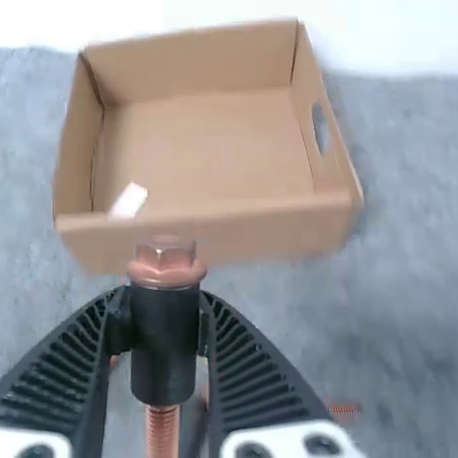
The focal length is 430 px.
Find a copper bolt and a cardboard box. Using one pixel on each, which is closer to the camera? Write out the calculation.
Copper bolt: at (163, 265), depth ≈ 11.5 cm
Cardboard box: at (198, 229), depth ≈ 26.5 cm
Compare the depths: 11.5 < 26.5
Closer to the camera: copper bolt
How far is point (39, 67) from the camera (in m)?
0.473
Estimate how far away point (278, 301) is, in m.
0.300
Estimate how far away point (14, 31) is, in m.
0.483
